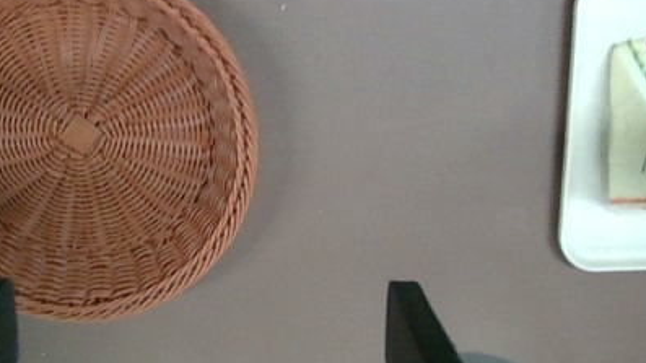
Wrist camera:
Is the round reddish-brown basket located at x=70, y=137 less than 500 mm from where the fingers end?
Yes.
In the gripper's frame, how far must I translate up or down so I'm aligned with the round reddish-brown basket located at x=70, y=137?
49 mm down.
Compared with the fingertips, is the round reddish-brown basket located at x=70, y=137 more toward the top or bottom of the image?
Top.
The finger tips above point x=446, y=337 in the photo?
Yes.
